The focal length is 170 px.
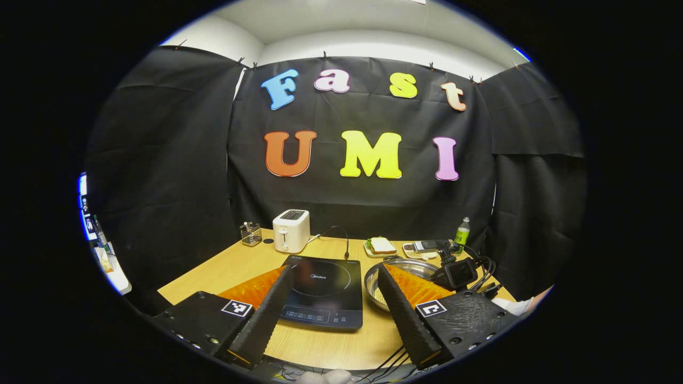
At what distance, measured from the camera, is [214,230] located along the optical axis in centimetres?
71.5

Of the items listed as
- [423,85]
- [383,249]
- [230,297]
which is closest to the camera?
[230,297]

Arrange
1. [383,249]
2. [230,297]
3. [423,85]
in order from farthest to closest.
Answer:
[423,85], [383,249], [230,297]

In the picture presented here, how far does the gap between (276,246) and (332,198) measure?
0.40 meters

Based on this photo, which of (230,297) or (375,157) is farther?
(375,157)

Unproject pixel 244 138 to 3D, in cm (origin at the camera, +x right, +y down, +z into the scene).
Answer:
(-55.5, -36.2, 82.2)

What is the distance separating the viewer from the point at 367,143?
2.755 ft

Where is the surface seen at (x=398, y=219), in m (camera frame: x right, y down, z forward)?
(0.313, 0.153, 0.867)

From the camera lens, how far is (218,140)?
2.306 ft

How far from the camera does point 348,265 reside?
508 mm

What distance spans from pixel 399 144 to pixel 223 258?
1.00m

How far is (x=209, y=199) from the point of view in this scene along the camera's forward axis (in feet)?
2.26

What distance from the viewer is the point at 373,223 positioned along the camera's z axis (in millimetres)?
877

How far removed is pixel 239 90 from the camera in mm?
773

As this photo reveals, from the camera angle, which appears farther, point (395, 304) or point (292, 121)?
point (292, 121)

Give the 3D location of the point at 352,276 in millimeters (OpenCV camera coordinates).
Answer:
(37, 275, 451)

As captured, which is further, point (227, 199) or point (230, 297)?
point (227, 199)

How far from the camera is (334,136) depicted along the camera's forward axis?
0.85 metres

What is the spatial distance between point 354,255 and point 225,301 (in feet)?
2.12

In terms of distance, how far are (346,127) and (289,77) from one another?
1.866 ft

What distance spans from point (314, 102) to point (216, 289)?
1051 mm

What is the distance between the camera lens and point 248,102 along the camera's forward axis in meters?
0.80

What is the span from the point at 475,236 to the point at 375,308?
88.5 cm
